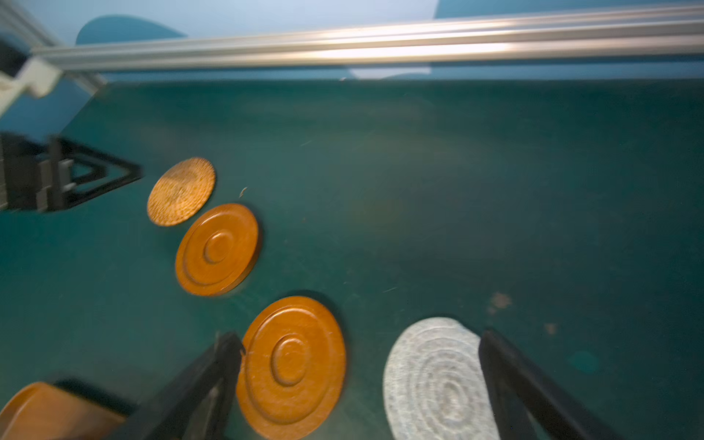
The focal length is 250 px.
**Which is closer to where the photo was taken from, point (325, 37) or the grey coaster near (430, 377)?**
The grey coaster near (430, 377)

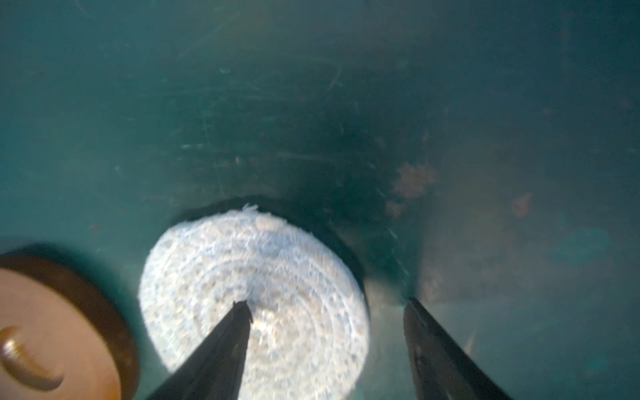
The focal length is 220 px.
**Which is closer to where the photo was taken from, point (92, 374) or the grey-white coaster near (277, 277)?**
The grey-white coaster near (277, 277)

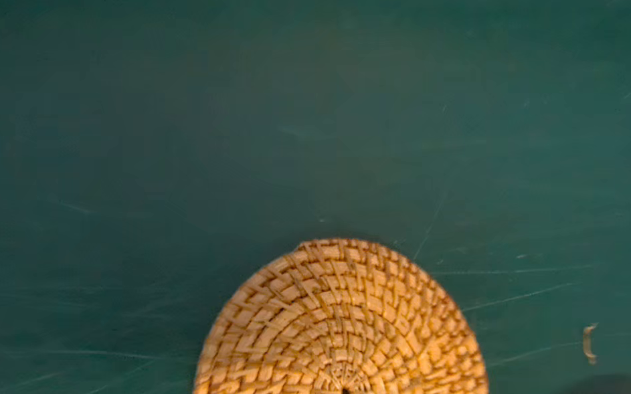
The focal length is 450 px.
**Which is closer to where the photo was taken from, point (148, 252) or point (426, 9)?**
Point (148, 252)

